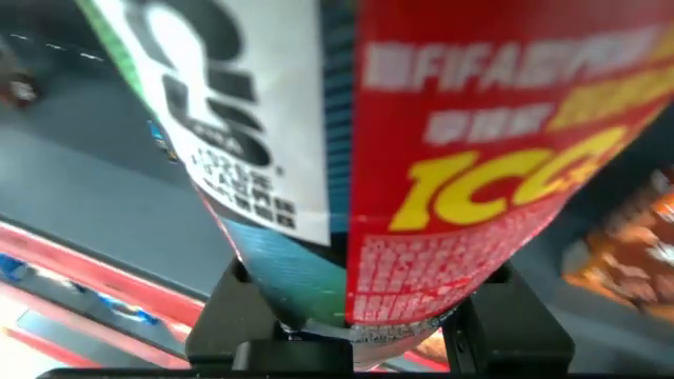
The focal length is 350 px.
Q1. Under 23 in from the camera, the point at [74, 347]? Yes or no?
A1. no

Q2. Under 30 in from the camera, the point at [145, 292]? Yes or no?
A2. yes

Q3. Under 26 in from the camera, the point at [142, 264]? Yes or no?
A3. yes

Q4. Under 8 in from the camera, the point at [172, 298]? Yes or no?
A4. no

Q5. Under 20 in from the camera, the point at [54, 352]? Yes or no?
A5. no

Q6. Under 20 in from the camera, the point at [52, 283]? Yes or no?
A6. no

